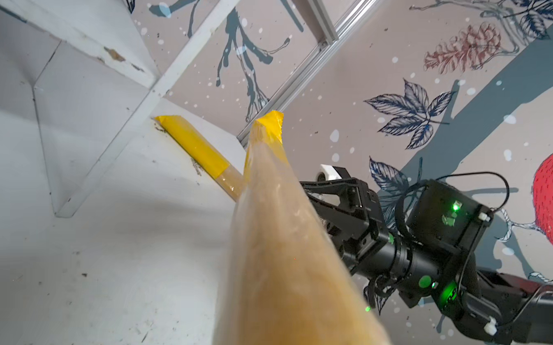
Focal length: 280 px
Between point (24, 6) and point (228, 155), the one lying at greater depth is point (228, 155).
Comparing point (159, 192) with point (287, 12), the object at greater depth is point (287, 12).
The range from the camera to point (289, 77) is 90.9 cm.
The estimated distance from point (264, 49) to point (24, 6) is 67.5 cm.
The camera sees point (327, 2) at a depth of 79.3 cm.
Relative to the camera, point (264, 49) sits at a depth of 79.9 cm.
